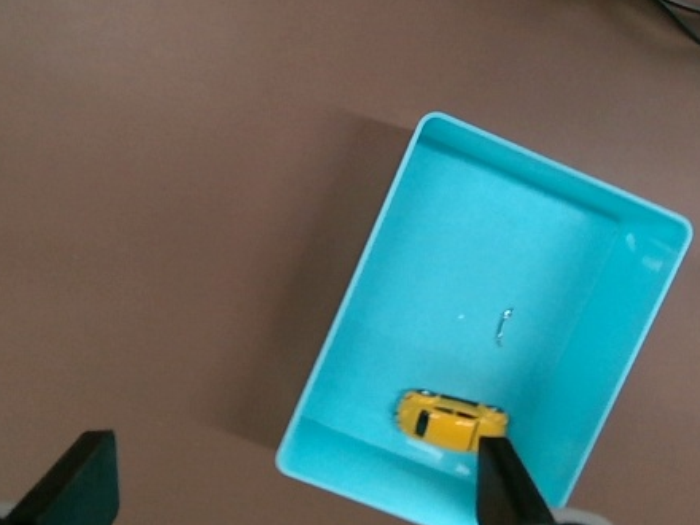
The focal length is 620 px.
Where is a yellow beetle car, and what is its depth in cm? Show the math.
Position in the image: (451, 422)
Edge pixels: (398, 410), (503, 435)
Span in the image = sqrt((503 - 398)^2 + (435 - 410)^2) = 108 px
Physical span ≈ 10.4 cm
Distance = focal length * physical span / span in the image = 620 * 10.4 / 108 = 59.7 cm
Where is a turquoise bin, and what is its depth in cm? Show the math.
Position in the image: (489, 229)
Edge pixels: (349, 287), (612, 400)
Span in the image = sqrt((612 - 349)^2 + (400 - 287)^2) = 286 px
Physical span ≈ 24.9 cm
Distance = focal length * physical span / span in the image = 620 * 24.9 / 286 = 54.0 cm
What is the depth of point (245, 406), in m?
0.606
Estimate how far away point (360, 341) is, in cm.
60.0
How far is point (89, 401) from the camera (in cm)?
60.2
